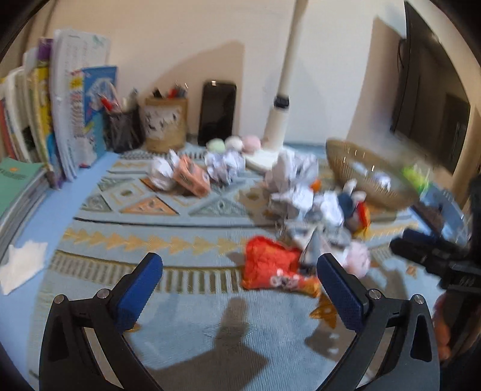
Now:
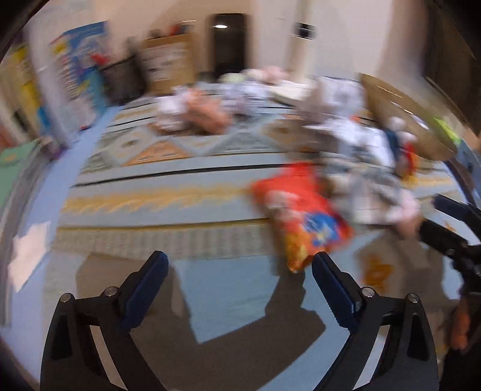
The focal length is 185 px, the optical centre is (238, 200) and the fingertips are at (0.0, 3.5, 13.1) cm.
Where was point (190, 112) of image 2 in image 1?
[179, 175]
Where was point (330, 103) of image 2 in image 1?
[290, 177]
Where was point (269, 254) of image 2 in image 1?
[238, 293]
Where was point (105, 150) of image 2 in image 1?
[104, 193]
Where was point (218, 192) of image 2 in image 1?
[197, 245]
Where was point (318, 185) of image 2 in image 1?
[279, 243]
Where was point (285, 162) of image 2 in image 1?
[252, 225]
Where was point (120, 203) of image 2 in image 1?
[116, 243]
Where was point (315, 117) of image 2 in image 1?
[280, 186]
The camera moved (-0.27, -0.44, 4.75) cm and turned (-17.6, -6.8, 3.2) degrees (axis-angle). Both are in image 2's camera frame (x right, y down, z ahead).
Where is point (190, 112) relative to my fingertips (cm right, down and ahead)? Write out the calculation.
Same point in image 1: (179, 175)
Lens distortion: too large to triangulate
Depth by eye: about 18.0 cm
Right of the camera: about -5.2 cm
Down from the camera: about -9.5 cm
Offset = (right, down, depth) - fingertips = (-5.2, -9.5, 18.0) - (0.0, 3.5, 13.1) = (-5.2, -13.0, 4.9) cm
Between the fingers? no
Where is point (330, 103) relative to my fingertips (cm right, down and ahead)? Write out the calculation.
Same point in image 1: (290, 177)
Lens distortion: too large to triangulate
Depth by eye: about 14.0 cm
Right of the camera: about 8.6 cm
Down from the camera: about -9.1 cm
Offset = (right, down, depth) - fingertips = (8.6, -9.1, 14.0) - (0.0, 3.5, 13.1) = (8.6, -12.6, 0.9) cm
Between the fingers? no
